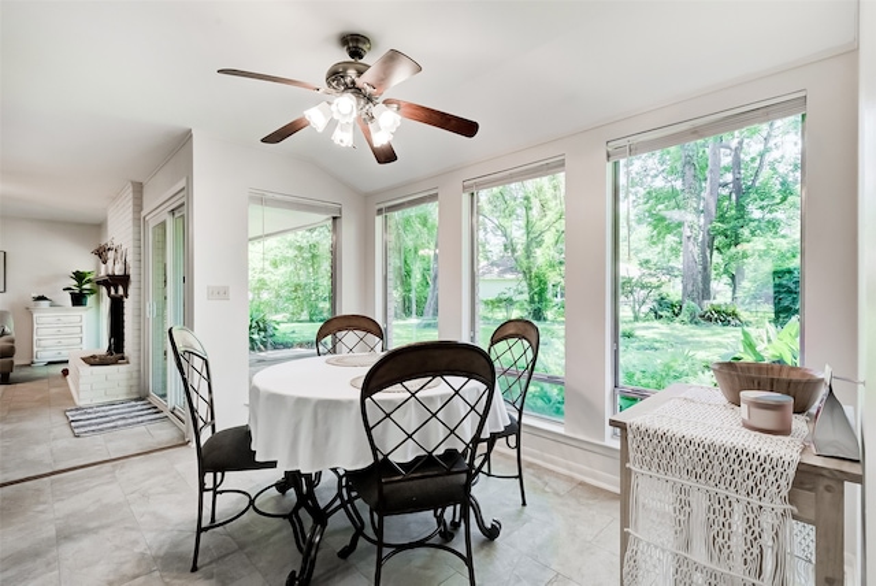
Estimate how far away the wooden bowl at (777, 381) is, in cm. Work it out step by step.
Edge pixels: (711, 370), (823, 384)
Actual span: about 37.4 cm
Apparent span = sqrt((823 - 711)^2 + (384 - 370)^2) = 113 px
Focal length: about 390 px
Depth = focal length * actual span / apparent span = 390 * 37.4 / 113 = 129.1 cm
